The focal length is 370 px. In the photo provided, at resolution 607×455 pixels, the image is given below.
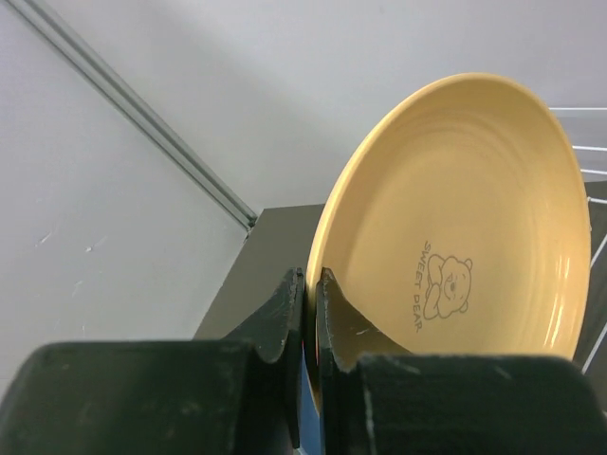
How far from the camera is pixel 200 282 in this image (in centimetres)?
69.9

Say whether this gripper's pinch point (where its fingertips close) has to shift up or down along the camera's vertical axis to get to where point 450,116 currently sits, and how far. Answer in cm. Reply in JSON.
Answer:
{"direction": "up", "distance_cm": 6.9}

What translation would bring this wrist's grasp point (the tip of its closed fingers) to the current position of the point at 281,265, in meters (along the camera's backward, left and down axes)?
(-0.448, 0.045, 0.042)

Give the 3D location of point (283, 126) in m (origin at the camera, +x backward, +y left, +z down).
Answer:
(-0.524, 0.036, -0.144)

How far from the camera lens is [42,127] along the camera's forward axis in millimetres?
510

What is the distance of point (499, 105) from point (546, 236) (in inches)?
3.60

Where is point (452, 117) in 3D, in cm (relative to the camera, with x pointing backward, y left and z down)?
(-16.7, -6.5, -5.0)

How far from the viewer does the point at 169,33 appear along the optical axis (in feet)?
1.517

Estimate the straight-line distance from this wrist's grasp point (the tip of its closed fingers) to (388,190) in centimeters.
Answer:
5.2

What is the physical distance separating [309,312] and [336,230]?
5.1 centimetres

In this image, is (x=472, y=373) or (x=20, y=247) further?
(x=20, y=247)

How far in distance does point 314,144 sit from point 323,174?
6.4 centimetres

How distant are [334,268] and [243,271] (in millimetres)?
517

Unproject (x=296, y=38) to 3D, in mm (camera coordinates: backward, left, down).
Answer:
(-399, 13, -206)

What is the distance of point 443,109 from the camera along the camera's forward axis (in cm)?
16.0

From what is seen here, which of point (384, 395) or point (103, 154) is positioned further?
point (103, 154)

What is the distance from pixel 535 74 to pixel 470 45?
0.064 metres

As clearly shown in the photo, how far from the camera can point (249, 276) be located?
625 mm

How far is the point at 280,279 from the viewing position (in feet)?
1.898

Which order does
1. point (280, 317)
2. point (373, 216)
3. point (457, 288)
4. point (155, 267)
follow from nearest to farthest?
point (280, 317), point (373, 216), point (457, 288), point (155, 267)

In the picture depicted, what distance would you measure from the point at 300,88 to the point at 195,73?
0.513 feet

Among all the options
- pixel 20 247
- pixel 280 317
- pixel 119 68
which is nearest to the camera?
pixel 280 317

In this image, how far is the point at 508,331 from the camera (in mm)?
210

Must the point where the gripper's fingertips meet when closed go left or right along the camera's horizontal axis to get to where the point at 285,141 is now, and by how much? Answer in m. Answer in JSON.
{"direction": "left", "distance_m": 0.036}

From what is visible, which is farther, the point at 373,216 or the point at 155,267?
the point at 155,267

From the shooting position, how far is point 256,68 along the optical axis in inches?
17.95

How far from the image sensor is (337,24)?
36.8cm
